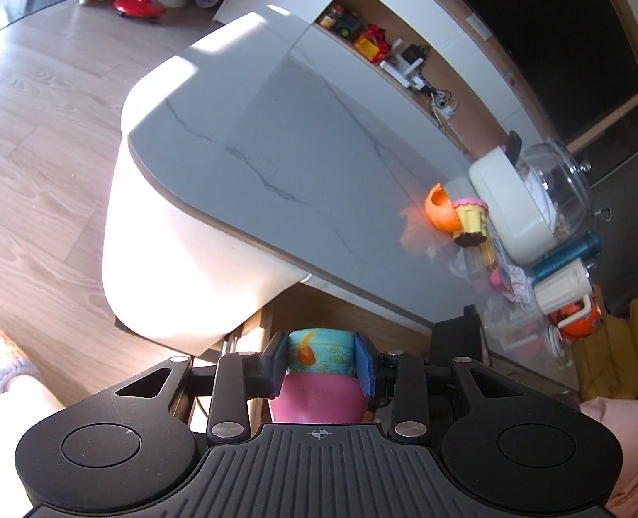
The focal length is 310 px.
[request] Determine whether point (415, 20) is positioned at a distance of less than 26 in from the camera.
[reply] no
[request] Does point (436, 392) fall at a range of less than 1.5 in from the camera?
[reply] no
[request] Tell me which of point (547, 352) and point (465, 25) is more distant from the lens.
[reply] point (465, 25)
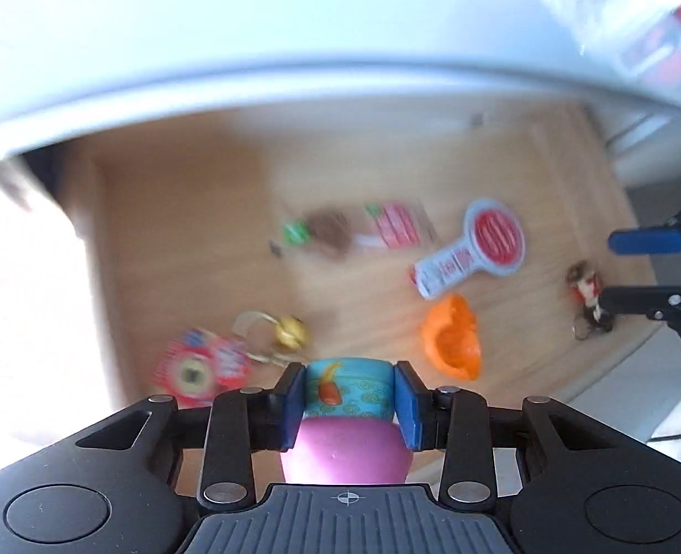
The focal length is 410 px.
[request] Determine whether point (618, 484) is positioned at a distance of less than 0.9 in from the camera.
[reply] no
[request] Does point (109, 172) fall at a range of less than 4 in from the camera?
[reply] no
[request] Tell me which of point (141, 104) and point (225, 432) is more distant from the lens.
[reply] point (141, 104)
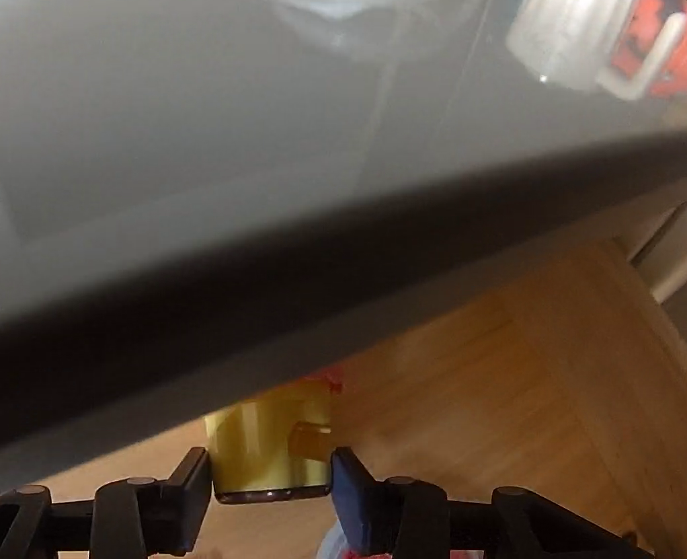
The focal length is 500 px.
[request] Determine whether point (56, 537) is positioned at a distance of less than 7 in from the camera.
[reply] yes
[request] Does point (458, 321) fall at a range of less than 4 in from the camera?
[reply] no
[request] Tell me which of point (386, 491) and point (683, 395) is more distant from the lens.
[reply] point (683, 395)
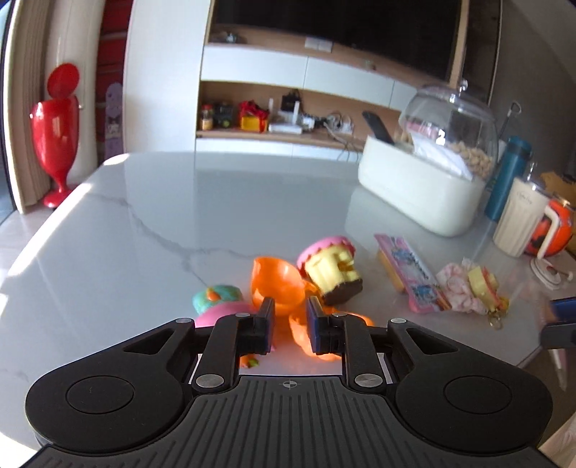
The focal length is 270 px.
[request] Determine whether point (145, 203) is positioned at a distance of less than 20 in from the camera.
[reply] yes
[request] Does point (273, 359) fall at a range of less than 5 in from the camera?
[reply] no
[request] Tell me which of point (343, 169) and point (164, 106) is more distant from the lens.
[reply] point (164, 106)
